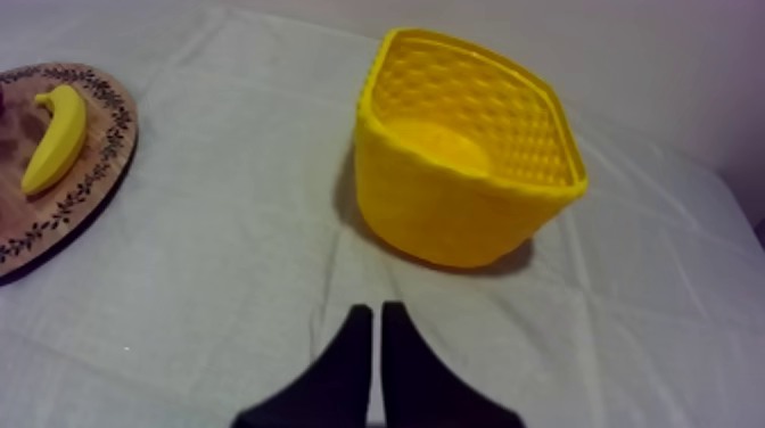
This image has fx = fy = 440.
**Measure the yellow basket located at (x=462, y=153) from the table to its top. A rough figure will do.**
Approx. 105 millimeters.

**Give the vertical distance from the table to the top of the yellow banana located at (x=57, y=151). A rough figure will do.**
Approx. 33 millimeters.

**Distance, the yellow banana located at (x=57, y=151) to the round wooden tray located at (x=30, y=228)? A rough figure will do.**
Approx. 68 millimeters.

